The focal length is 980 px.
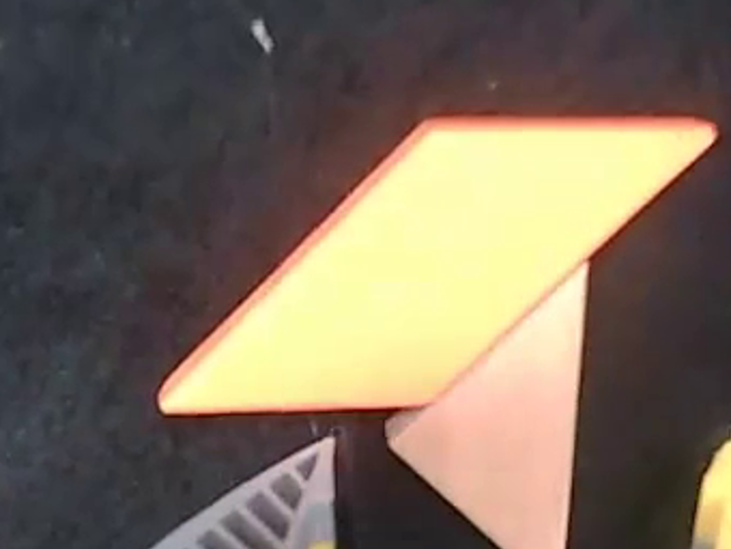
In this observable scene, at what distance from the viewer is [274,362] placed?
0.420 ft

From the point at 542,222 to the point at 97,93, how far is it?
0.189ft

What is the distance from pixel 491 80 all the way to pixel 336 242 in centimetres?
2.8

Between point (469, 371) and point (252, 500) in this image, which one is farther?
point (469, 371)

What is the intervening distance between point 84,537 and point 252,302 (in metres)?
0.042

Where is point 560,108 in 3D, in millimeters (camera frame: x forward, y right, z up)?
(127, 25, 21)

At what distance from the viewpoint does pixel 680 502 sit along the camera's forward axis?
143 mm

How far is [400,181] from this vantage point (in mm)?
123

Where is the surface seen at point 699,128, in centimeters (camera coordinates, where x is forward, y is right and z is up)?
(12.6, 4.3, 1.9)

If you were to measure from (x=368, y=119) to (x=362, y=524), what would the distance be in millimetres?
57

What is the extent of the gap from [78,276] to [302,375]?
0.103ft

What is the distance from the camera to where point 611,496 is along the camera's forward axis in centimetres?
14.2

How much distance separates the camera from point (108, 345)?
13.0 cm

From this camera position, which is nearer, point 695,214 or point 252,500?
point 252,500

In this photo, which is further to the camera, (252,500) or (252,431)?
(252,431)

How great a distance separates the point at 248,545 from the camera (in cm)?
10.6

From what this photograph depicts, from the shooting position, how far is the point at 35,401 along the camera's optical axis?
131 millimetres

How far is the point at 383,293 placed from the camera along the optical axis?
12.7 cm

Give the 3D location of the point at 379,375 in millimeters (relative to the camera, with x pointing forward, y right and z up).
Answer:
(130, 2, -13)

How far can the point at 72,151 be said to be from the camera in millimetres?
123

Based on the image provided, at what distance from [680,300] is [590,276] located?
1.4cm
